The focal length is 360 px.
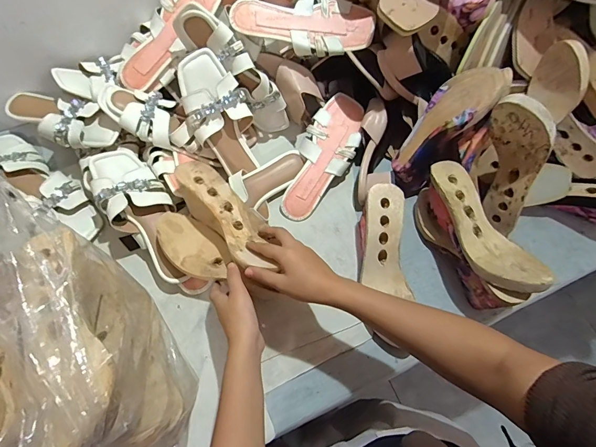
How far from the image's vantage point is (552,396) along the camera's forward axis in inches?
11.33

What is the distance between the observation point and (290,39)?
588 mm

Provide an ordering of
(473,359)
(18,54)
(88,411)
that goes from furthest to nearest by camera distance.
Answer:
1. (18,54)
2. (473,359)
3. (88,411)

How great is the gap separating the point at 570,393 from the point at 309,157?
18.92 inches

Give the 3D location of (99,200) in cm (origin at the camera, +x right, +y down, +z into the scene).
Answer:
(-29.6, -3.4, 53.6)

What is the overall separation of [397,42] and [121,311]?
58.1 centimetres

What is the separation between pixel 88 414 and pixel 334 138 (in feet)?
1.726

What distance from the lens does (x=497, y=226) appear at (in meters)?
0.622

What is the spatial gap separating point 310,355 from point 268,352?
6.4cm

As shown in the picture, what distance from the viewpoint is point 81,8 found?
578mm

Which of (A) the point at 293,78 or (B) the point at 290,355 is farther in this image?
(A) the point at 293,78

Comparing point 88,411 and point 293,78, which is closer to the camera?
point 88,411

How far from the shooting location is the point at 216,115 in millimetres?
589

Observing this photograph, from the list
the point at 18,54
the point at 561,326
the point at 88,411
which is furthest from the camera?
the point at 561,326

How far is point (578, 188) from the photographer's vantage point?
62.7 cm

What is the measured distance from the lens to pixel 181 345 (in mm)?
536

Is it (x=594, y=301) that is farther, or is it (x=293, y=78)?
(x=594, y=301)

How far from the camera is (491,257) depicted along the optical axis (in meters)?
0.530

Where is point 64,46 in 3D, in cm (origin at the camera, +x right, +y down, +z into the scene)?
(-40.0, -30.2, 61.4)

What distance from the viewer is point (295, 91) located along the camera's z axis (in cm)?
62.9

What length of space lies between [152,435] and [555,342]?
1.393 metres

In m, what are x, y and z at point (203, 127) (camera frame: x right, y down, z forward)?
(-0.157, -0.160, 0.596)

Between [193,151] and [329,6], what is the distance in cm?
33.1
